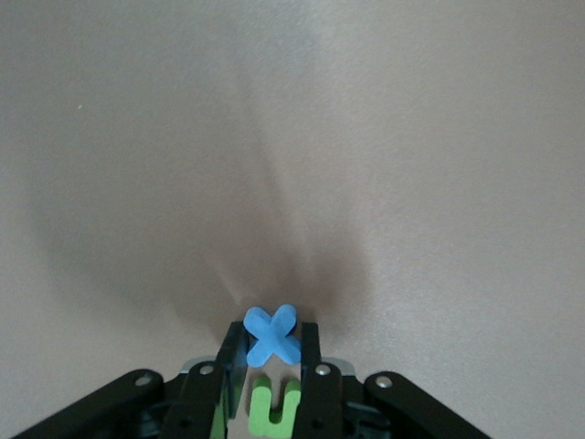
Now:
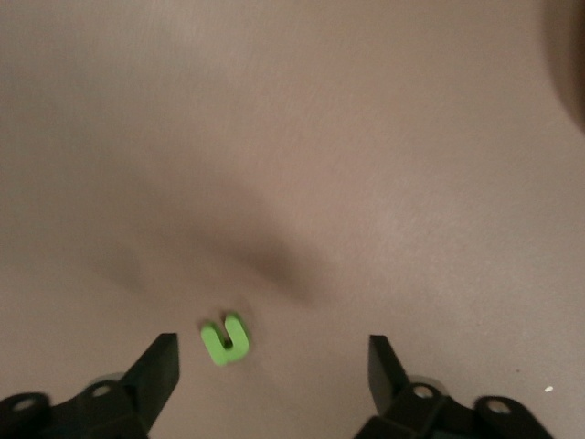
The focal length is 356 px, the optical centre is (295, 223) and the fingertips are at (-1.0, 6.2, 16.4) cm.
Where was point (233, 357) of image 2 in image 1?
[273, 437]
